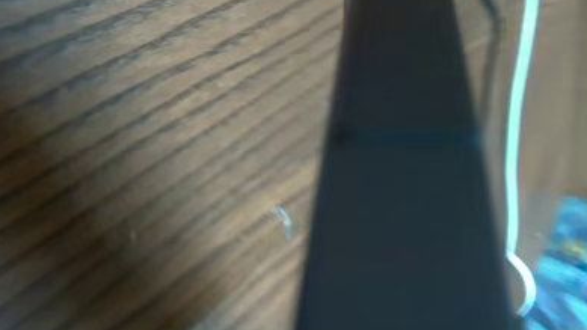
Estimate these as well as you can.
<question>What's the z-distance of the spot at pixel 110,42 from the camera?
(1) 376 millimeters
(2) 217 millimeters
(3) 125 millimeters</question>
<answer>3</answer>
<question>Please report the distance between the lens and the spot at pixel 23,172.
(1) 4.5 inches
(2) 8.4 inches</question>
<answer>1</answer>
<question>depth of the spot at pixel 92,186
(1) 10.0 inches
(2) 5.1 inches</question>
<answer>2</answer>
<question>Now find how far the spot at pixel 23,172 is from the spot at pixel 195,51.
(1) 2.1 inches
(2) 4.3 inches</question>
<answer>1</answer>
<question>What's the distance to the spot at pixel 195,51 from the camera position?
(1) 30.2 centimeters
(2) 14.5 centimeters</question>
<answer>2</answer>
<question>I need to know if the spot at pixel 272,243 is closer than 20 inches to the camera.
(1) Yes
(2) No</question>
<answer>1</answer>
